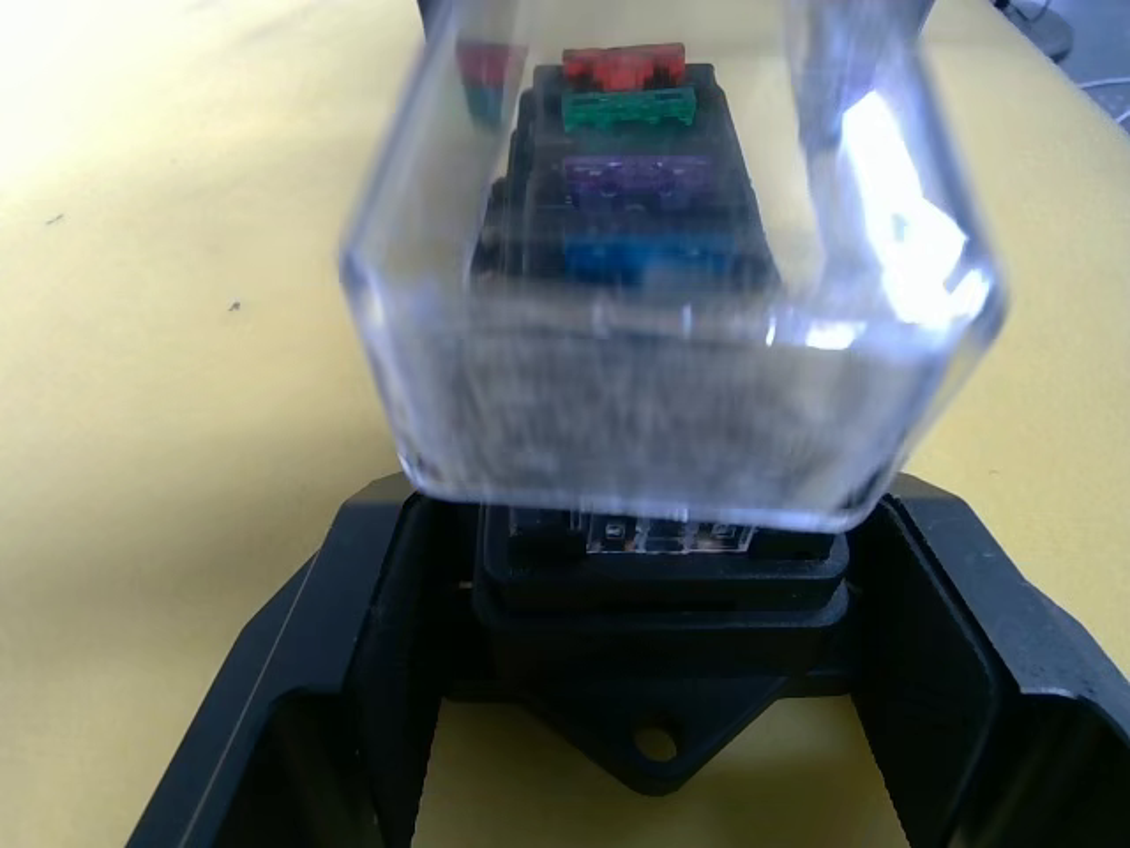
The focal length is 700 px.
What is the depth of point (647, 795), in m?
0.08
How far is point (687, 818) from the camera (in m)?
0.08
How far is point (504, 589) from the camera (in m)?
0.07
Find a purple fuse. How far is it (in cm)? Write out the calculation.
Location: (597, 181)
Opposite edges: (567, 182), (708, 182)
Size in pixels = 708 − 567 = 141 px
True size ≈ 1.8 cm
Depth = focal length × true size ÷ size in pixels = 700 × 1.8 ÷ 141 = 8.9 cm
